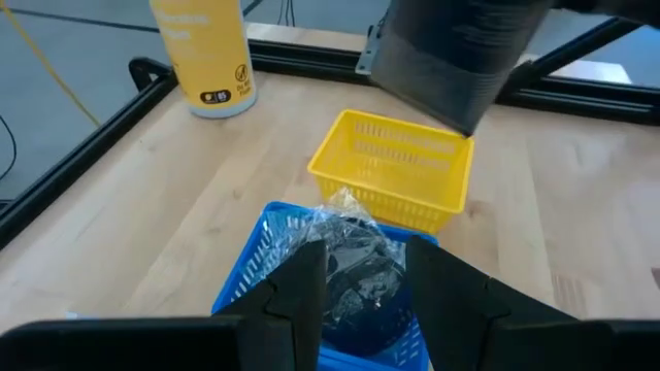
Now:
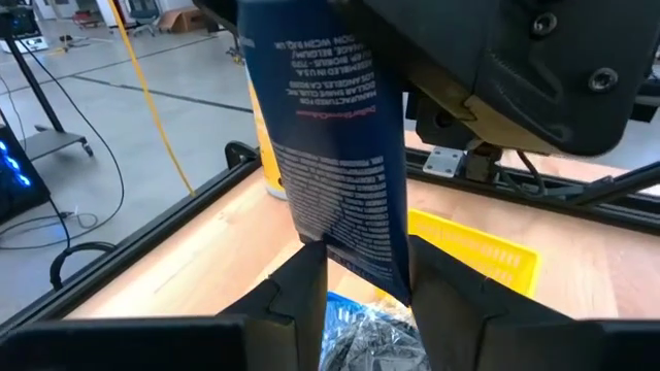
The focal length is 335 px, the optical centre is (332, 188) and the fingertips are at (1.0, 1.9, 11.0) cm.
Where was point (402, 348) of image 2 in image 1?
[354, 240]
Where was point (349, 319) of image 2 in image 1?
[298, 225]
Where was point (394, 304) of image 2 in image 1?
[343, 201]
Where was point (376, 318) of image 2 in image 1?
[327, 218]
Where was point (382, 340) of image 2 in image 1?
[334, 236]
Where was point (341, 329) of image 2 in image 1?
[292, 234]
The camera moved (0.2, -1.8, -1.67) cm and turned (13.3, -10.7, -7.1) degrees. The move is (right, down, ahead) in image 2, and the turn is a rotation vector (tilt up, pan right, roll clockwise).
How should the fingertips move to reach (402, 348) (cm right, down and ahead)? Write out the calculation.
In image 1: (354, 240)
Lens distortion: small, but there's too little parallax to triangulate reliably
Depth by eye ≈ 24.2 cm
Right of the camera = (x − centre x) × depth / focal length = (402 − 332) × 24.2 / 335 = 5.1 cm
Down from the camera = (y − centre y) × depth / focal length = (348 − 188) × 24.2 / 335 = 11.6 cm
From the fingertips = (right, down, depth) − fingertips = (5.1, 11.6, 24.2) − (1.0, 1.9, 11.0) = (4.1, 9.7, 13.2) cm
Would the fingertips close on that exact spot? no
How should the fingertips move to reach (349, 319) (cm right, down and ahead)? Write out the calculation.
In image 1: (298, 225)
Lens distortion: small, but there's too little parallax to triangulate reliably
Depth by eye ≈ 28.7 cm
Right of the camera = (x − centre x) × depth / focal length = (349 − 332) × 28.7 / 335 = 1.5 cm
Down from the camera = (y − centre y) × depth / focal length = (319 − 188) × 28.7 / 335 = 11.2 cm
From the fingertips = (right, down, depth) − fingertips = (1.5, 11.2, 28.7) − (1.0, 1.9, 11.0) = (0.5, 9.3, 17.7) cm
Would the fingertips close on that exact spot? no
